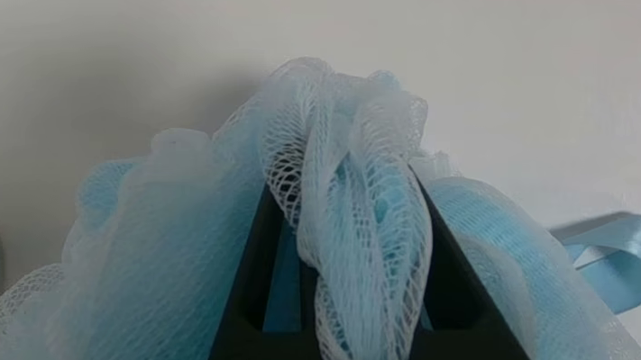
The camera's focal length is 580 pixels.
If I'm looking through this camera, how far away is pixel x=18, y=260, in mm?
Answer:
223 mm.
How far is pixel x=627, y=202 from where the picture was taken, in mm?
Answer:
178 mm.
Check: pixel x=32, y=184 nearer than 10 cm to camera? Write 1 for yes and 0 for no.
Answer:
0
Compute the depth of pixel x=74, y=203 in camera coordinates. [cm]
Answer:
22 cm.
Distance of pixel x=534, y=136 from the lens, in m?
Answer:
0.18 m.
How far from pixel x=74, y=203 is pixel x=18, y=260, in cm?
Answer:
4 cm.
